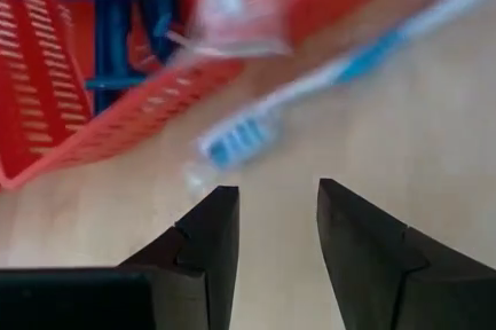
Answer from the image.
the toothbrush located at (x=353, y=67) sideways distance from gripper (metres; count right as positive) ... +0.038
Hand cam up/down from the gripper axis for the toothbrush located at (x=353, y=67) ... up
remaining fingertip advance to the toothbrush located at (x=353, y=67) (metres) ... 0.066
